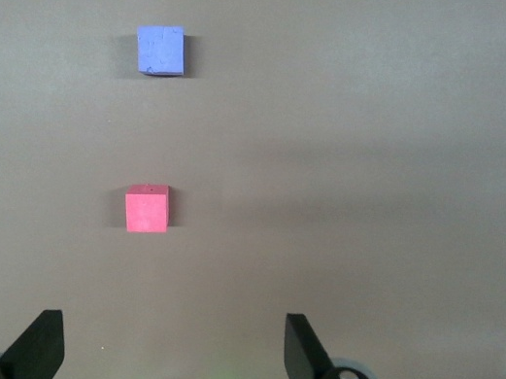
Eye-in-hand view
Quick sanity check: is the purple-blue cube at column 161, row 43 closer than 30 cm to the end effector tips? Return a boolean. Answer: false
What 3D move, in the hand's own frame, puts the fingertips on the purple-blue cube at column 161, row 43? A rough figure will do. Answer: 4 cm left / 23 cm up / 36 cm forward
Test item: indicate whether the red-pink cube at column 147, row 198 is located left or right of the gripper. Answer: left
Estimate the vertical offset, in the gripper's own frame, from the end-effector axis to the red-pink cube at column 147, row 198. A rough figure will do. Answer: 2 cm up
